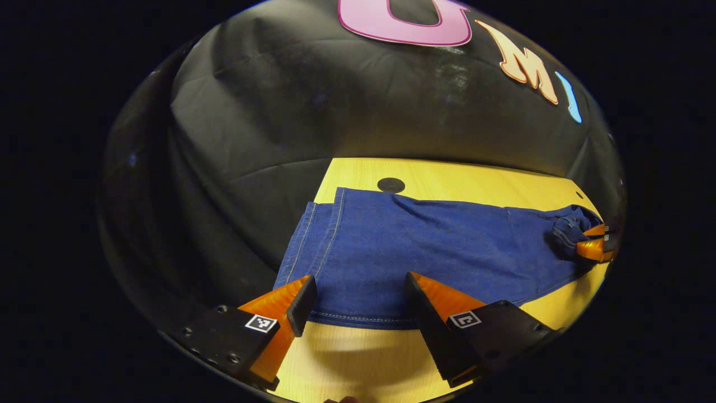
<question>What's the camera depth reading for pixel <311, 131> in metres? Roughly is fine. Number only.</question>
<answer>0.38</answer>
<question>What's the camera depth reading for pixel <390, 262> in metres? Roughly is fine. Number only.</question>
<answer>0.21</answer>
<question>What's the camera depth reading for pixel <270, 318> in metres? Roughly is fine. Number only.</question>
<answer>0.07</answer>
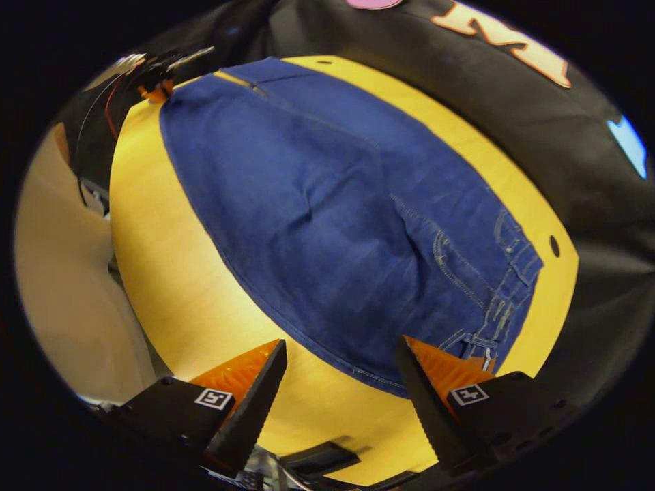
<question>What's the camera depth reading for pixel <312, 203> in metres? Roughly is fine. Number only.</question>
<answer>0.21</answer>
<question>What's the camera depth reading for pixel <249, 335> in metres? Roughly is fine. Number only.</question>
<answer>0.17</answer>
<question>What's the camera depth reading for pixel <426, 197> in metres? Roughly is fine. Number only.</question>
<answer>0.24</answer>
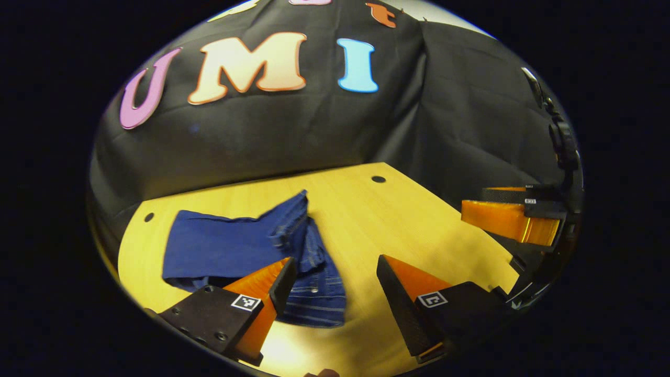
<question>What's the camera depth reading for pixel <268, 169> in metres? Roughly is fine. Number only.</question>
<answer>0.48</answer>
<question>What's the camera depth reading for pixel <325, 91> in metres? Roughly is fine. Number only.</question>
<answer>0.39</answer>
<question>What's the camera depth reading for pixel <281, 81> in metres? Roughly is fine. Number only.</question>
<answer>0.32</answer>
